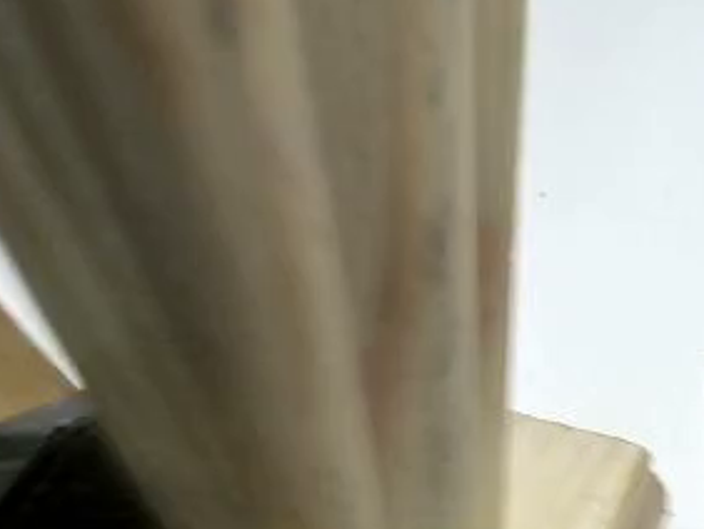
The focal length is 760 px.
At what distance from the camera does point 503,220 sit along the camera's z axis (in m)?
0.073

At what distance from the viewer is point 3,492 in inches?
2.55

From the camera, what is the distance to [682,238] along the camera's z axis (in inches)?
8.62

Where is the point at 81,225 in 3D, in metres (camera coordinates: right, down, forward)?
(-0.017, -0.002, 0.051)

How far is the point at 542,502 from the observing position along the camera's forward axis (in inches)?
4.86

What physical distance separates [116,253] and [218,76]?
0.013m

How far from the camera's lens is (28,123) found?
48 mm

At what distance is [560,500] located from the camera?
0.123m

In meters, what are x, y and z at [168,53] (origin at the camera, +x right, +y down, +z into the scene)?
(-0.010, -0.011, 0.044)

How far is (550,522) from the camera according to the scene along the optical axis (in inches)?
4.72

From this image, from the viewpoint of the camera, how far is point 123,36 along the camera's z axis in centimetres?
4.3

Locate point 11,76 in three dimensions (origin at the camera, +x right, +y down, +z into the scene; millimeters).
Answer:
(-19, -10, 46)

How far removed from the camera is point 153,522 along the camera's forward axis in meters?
0.082
